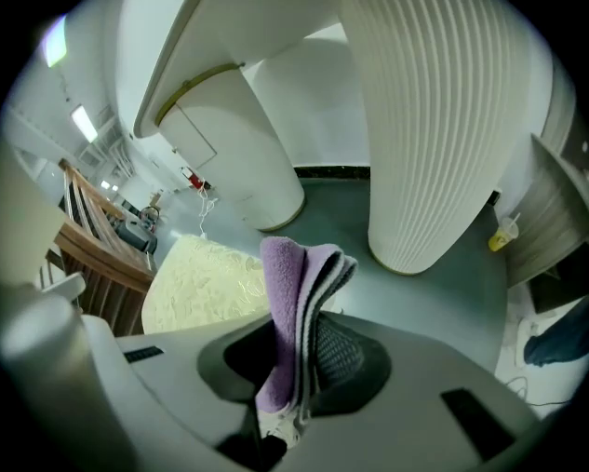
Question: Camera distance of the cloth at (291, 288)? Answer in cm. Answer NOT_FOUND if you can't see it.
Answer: About 8.2 cm from the camera.

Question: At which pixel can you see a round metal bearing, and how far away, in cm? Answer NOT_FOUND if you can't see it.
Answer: NOT_FOUND

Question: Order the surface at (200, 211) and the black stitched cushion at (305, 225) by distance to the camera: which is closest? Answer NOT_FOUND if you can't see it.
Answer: NOT_FOUND

